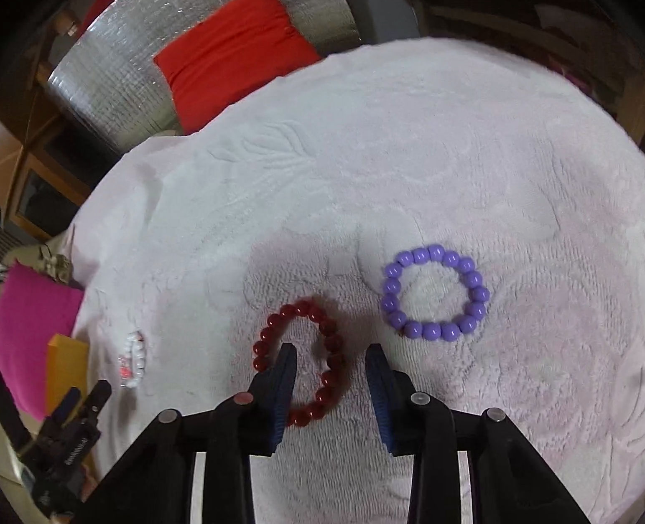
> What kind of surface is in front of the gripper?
A white, textured cloth
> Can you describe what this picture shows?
Black gripper jaws reach over a white textured cloth holding a dark red beaded bracelet, a purple beaded bracelet and a small whitish one, with colourful cushions in the background.
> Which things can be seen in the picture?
Three bracelets, a white cloth, red and pink cushions, black gripper jaws
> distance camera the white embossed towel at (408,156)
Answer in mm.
Somewhere near 176 mm.
